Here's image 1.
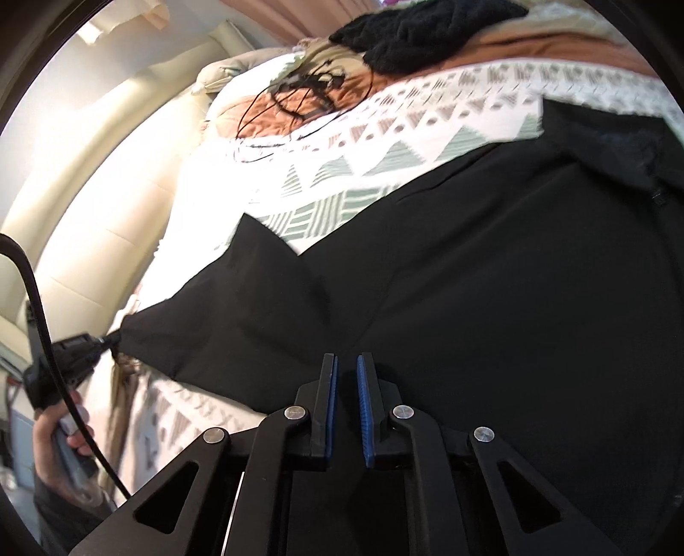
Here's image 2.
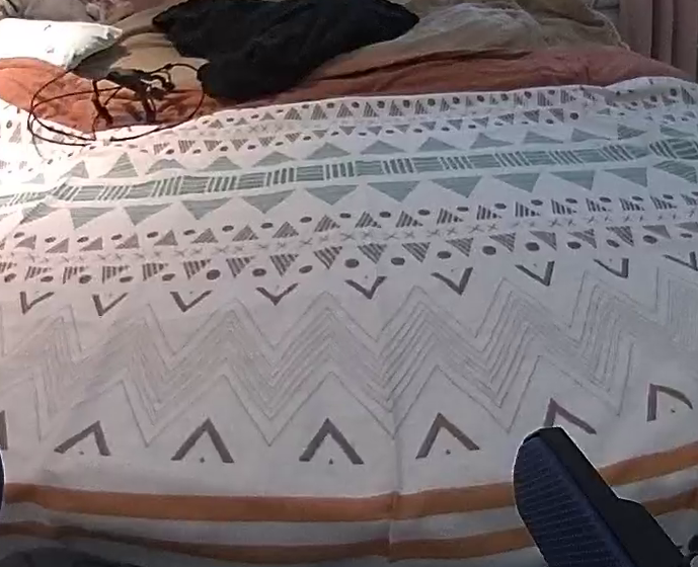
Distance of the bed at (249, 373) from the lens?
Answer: roughly 45.8 centimetres
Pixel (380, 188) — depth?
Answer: roughly 77.8 centimetres
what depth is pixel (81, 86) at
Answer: roughly 117.1 centimetres
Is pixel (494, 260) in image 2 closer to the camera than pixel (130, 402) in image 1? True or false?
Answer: false
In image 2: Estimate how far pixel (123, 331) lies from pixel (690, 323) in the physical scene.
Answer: roughly 48.2 centimetres
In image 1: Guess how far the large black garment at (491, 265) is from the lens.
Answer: roughly 12.4 centimetres
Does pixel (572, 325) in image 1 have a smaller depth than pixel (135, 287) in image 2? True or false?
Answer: true
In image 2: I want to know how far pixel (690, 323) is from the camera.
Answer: roughly 47.2 centimetres
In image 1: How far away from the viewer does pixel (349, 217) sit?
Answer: roughly 21.9 centimetres
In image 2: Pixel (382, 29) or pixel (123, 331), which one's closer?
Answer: pixel (123, 331)
